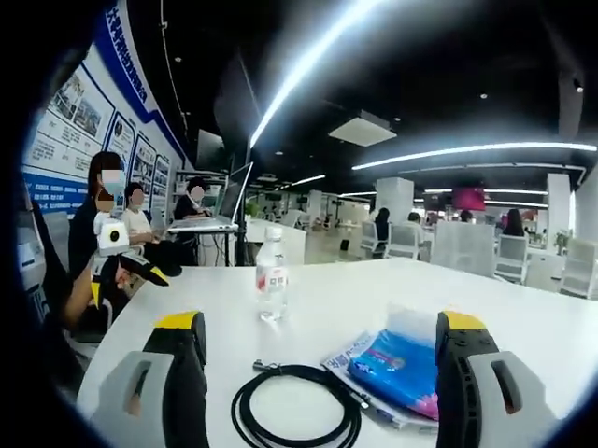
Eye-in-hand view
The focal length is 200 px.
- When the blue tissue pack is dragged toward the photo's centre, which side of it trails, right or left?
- Right
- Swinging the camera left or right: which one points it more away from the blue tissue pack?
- Left
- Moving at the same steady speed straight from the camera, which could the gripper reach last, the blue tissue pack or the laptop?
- The laptop
